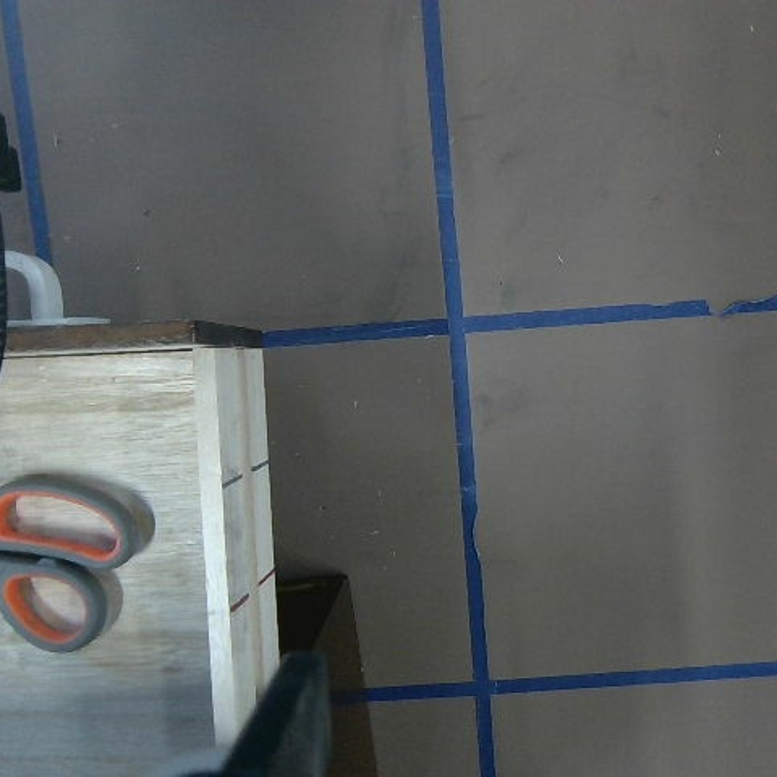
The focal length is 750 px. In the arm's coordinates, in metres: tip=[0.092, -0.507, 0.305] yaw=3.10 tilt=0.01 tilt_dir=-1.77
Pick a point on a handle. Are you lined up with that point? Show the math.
Handle: at (21, 583)
Spot straight below the gripper: (516, 434)
Gap right in the image ≈ -0.237 m
Gap up in the image ≈ -0.045 m
Image right, in the arm's axes = (cos(yaw), sin(yaw)) = (cos(3.10), sin(3.10)) = (-0.999, 0.042)
Image up, in the arm's axes = (-sin(yaw), cos(yaw)) = (-0.042, -0.999)
Move = gap right × image right + gap up × image up = -0.237 × (-0.999, 0.042) + (-0.045) × (-0.042, -0.999) = (0.239, 0.035) m
Target = tip + move = (0.092, -0.507) + (0.239, 0.035) = (0.331, -0.472) m
Length of the move = √(0.239² + 0.035²) = 0.242 m
Lined up (within 0.02 m)? 0.242 ≥ 0.02, so no
